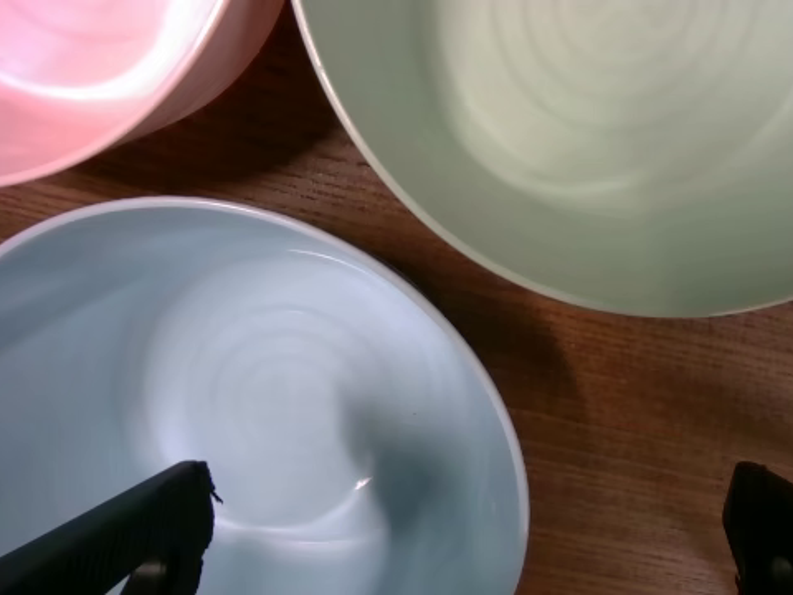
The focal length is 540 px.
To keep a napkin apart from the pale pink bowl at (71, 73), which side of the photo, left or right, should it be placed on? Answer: Right.
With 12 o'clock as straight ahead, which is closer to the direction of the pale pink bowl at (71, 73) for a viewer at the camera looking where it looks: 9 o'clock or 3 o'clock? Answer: 9 o'clock.
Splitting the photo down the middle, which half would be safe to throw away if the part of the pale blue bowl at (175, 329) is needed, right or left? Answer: Right.
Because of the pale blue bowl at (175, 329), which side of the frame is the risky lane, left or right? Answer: Left.
